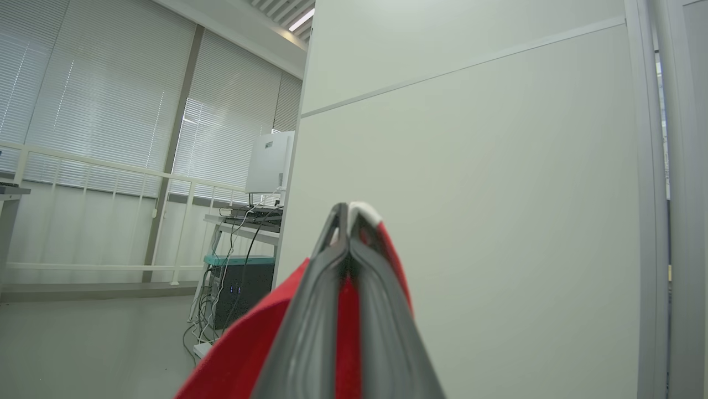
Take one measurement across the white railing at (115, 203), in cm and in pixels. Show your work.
Real span ≈ 81.2 cm
Endpoints: (105, 269), (122, 164)
Span in pixels = √((122 − 105)² + (269 − 164)²) = 106 px
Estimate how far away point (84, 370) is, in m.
1.196
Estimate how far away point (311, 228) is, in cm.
93.8
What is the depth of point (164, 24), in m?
2.255
